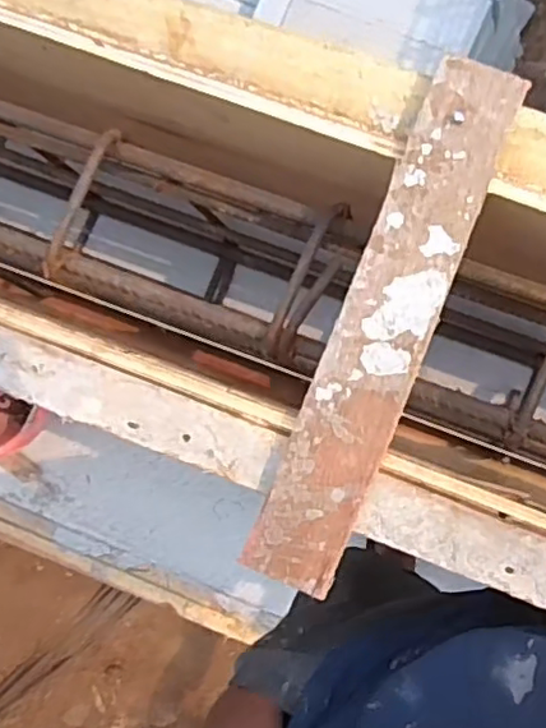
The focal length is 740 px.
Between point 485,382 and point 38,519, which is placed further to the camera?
point 38,519

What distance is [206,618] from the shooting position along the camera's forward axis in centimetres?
134.2

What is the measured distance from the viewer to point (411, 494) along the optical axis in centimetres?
39.5

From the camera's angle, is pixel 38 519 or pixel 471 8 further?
pixel 471 8

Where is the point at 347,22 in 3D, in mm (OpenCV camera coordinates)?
(243, -999, 2329)

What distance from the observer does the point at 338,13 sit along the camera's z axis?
2.339 meters

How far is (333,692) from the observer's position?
1.591ft

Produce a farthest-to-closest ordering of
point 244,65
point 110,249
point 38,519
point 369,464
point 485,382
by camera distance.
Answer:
point 38,519 → point 110,249 → point 485,382 → point 244,65 → point 369,464

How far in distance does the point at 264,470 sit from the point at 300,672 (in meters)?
0.170

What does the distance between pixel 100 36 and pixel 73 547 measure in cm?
114.1

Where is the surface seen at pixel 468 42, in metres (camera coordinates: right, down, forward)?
(0.595, -0.934, 2.254)

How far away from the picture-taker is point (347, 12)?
2.332 m

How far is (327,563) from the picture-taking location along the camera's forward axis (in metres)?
0.389

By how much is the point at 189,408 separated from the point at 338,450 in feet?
0.301

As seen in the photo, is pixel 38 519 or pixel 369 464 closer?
pixel 369 464

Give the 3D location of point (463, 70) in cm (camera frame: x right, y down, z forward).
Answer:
(10.2, -15.0, 39.5)

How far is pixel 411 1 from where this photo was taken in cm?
227.3

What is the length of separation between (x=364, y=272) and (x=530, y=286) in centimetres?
12.5

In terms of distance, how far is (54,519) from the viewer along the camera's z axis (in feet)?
4.707

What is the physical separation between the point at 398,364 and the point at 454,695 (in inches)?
7.30

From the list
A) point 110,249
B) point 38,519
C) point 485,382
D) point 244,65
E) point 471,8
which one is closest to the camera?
point 244,65

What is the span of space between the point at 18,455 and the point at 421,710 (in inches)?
46.05

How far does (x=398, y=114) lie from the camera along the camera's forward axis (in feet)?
1.373
